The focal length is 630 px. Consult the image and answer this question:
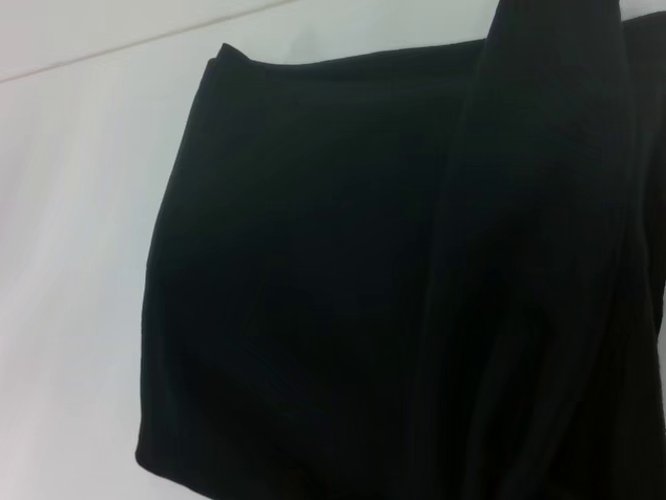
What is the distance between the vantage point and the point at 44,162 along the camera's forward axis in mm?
510

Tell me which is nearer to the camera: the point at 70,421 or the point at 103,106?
the point at 70,421

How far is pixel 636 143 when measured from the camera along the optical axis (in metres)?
0.243

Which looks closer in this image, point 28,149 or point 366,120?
point 366,120

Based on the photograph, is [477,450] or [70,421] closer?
[477,450]

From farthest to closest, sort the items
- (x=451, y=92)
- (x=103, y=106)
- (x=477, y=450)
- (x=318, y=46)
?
(x=103, y=106) > (x=318, y=46) > (x=451, y=92) > (x=477, y=450)

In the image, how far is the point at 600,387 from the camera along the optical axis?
0.227 meters

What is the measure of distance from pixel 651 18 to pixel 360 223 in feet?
0.485

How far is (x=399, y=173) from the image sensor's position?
0.299 metres

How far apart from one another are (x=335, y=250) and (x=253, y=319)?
5.5cm

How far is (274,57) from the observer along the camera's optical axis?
1.282ft

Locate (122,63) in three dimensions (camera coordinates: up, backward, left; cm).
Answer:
(14.2, -49.1, 16.1)

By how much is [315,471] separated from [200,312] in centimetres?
9.9

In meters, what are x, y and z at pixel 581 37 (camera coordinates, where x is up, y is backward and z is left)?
(0.088, -0.264, -0.103)

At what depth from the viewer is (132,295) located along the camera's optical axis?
39.2cm

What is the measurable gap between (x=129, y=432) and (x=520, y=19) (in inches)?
11.34

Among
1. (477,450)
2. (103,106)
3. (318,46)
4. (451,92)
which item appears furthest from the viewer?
(103,106)

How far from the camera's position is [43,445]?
39.3 cm

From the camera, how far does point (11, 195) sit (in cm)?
52.4

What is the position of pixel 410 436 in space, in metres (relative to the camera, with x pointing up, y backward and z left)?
(-0.076, -0.258, -0.031)

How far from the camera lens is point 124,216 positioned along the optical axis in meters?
0.424

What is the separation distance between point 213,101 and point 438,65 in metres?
0.137

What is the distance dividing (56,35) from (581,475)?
1.816 feet
